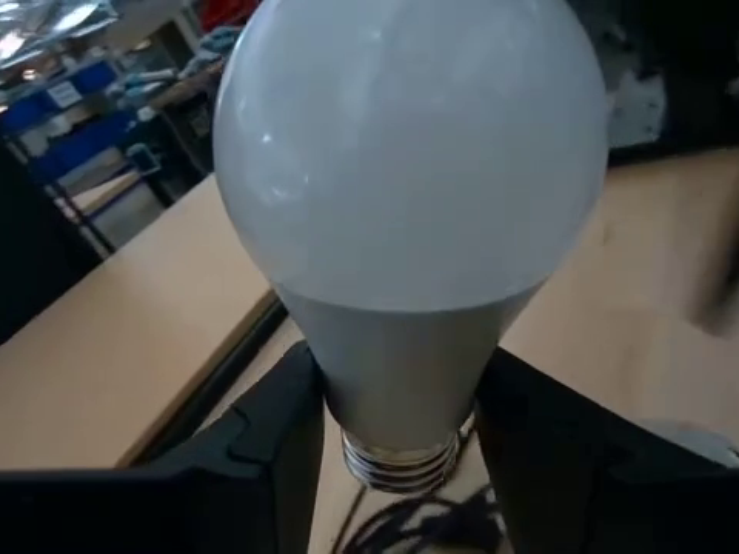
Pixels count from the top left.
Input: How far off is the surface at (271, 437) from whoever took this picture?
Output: Relative to the camera, the surface at (271, 437) sits at a depth of 6.5 centimeters.
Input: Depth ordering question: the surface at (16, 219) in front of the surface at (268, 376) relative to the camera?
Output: no
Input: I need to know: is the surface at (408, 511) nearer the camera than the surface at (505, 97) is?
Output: no
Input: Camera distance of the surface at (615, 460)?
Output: From the lens, the surface at (615, 460) is about 6.0 centimeters away.
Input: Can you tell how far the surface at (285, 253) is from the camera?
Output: In camera coordinates, the surface at (285, 253) has a depth of 6.7 centimeters.
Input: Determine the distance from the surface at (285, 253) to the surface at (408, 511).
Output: The estimated distance from the surface at (408, 511) to the surface at (285, 253) is 26.0 centimeters.
